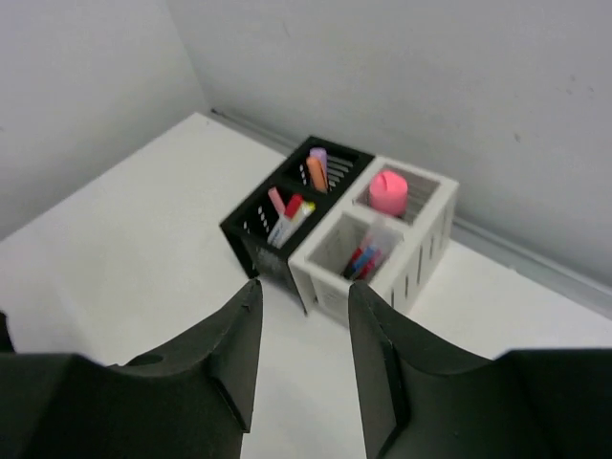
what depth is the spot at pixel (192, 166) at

Close to 0.750 m.

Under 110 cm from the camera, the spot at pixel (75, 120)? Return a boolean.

True

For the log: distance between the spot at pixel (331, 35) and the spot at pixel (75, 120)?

About 0.588 m.

